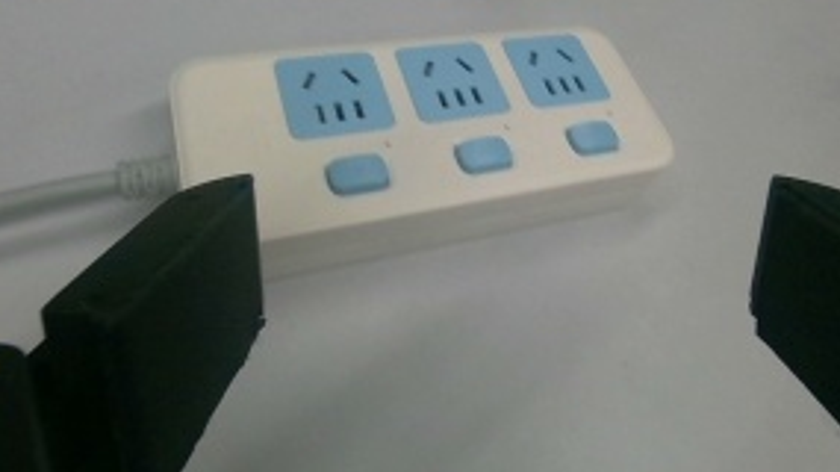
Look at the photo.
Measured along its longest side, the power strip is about 6.6 in.
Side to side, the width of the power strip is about 2.8 in.
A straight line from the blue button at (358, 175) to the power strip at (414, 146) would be 0.9 in long.
